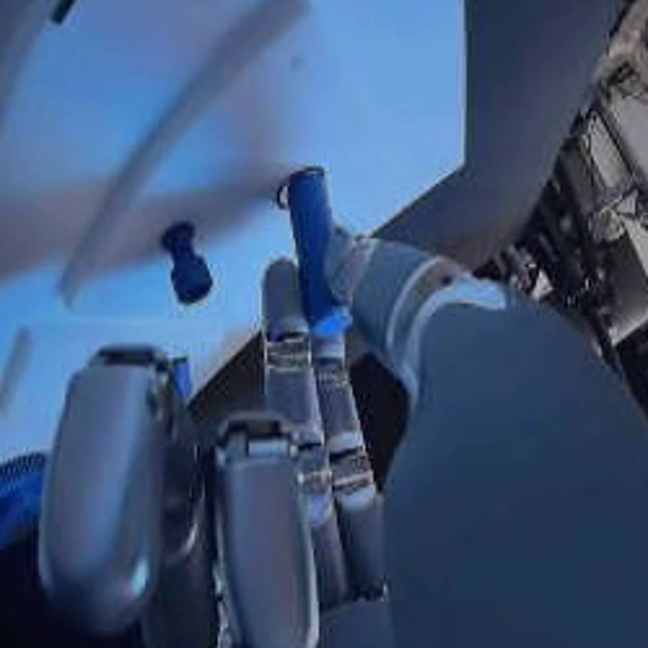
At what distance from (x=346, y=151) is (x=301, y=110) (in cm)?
3.6

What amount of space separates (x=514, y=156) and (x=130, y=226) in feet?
0.898

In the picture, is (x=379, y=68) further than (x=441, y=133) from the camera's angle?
No

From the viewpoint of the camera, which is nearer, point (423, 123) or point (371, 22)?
point (371, 22)

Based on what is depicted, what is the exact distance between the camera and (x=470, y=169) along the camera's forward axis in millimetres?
234

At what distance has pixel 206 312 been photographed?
0.616 feet

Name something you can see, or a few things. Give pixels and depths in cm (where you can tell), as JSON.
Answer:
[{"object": "board", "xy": [185, 32]}, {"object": "slim blue peg", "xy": [312, 239], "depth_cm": 13.0}]

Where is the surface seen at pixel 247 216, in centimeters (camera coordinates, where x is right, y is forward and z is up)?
(-3.2, 14.2, 3.5)

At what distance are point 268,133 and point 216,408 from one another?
0.984 ft

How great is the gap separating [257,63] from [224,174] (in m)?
0.034

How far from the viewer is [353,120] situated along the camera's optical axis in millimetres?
132

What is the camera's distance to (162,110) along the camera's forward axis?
0.281 ft

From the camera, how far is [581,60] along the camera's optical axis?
16.3 cm

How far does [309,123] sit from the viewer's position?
0.396 feet

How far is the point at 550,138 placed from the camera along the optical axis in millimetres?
251

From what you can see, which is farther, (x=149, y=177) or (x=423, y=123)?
(x=423, y=123)

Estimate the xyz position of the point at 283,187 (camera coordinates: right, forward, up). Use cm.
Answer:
(-1.7, 14.0, 4.4)

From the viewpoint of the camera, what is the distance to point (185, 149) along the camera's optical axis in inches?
3.88
